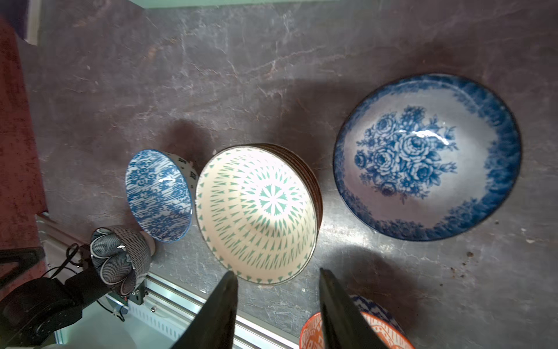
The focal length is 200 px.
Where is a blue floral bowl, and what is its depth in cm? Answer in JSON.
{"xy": [427, 156], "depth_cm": 18.3}
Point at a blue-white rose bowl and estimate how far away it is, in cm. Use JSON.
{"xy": [161, 177], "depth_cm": 30.0}
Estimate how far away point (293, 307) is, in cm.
27.9
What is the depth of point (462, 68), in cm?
17.1
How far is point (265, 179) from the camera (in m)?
0.21
